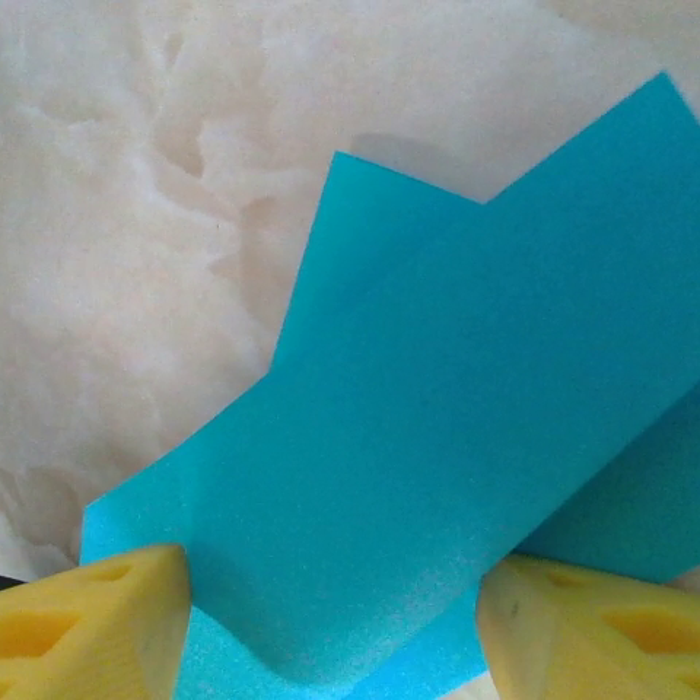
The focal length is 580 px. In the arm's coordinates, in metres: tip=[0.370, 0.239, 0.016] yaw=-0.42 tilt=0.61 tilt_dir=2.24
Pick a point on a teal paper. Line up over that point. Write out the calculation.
Teal paper: at (451, 416)
Spot straight below the gripper: (359, 573)
Gap right in the picture ~ 0.016 m
Gap up in the picture ~ 0.029 m
Picture right, in the arm's axes = (cos(yaw), sin(yaw)) = (cos(-0.42), sin(-0.42)) = (0.913, -0.408)
Picture up, in the arm's axes = (-sin(yaw), cos(yaw)) = (0.408, 0.913)
Move = gap right * picture right + gap up * picture up = 0.016 * (0.913, -0.408) + 0.029 * (0.408, 0.913) = (0.026, 0.020) m
Goal = tip + move = (0.370, 0.239) + (0.026, 0.020) = (0.396, 0.259) m
Length of the move = sqrt(0.026**2 + 0.020**2) = 0.033 m
Already lined up (within 0.02 m)? 0.033 >= 0.02, so no
